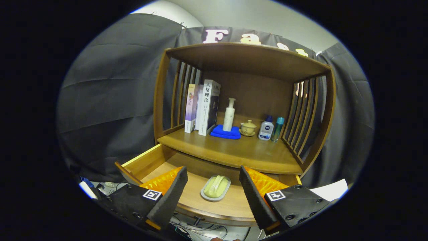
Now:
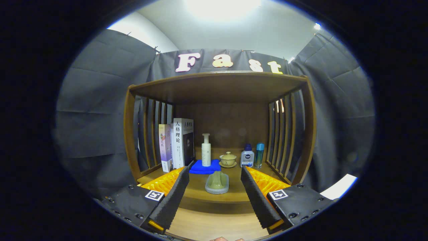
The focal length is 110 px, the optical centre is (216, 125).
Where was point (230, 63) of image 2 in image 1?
[259, 43]
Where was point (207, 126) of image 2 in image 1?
[233, 93]
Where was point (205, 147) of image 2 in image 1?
[229, 111]
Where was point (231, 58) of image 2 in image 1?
[260, 38]
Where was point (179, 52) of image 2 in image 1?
[206, 27]
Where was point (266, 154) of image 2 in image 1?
[283, 131]
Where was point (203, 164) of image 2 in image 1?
[224, 129]
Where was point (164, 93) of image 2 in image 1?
[195, 58]
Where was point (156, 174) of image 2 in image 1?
[177, 135]
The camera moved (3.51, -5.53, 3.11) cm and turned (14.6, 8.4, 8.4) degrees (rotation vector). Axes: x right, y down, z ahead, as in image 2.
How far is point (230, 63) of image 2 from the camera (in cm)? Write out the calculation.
In image 1: (259, 43)
Lens distortion: too large to triangulate
Depth ≈ 110.4 cm
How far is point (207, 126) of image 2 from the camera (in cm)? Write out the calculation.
In image 1: (233, 93)
Lens distortion: too large to triangulate
Depth ≈ 58.7 cm
